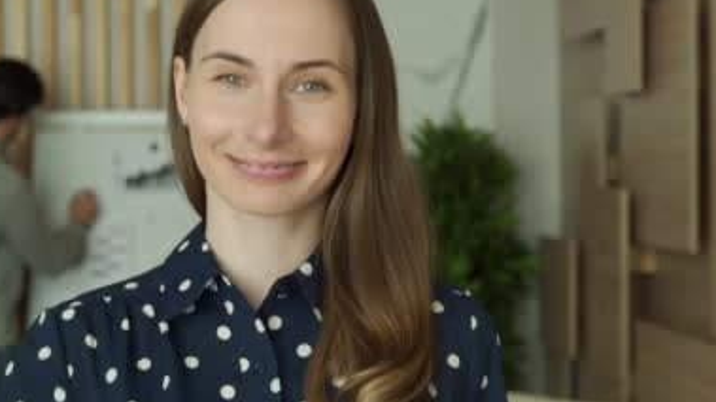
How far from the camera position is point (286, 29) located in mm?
1346

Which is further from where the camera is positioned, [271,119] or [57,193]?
[57,193]

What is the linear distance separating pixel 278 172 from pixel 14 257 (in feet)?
11.0

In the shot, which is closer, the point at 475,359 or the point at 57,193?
the point at 475,359

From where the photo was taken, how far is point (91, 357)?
4.40 ft

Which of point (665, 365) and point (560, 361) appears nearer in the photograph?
point (665, 365)

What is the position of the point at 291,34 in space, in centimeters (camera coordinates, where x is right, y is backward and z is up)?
(-6, -134, 16)

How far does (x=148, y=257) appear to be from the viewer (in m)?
4.87

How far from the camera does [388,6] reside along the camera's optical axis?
16.5 ft

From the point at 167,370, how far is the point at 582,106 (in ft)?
11.2

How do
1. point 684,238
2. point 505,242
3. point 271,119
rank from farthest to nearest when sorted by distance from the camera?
point 505,242
point 684,238
point 271,119

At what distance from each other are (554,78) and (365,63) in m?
3.75

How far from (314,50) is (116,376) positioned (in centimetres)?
37

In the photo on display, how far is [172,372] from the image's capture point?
1353 millimetres

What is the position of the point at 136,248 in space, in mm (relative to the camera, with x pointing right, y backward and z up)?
(-773, -4867, -165)

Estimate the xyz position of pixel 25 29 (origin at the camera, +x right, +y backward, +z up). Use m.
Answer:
(-1.19, -4.96, 0.61)

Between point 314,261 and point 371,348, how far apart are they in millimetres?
117

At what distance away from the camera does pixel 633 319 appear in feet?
13.6

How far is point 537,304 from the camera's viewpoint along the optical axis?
5.10m

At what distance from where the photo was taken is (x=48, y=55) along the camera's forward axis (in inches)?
196

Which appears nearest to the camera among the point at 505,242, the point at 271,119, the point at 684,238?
the point at 271,119

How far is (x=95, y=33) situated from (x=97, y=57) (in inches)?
3.6

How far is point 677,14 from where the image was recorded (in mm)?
3618
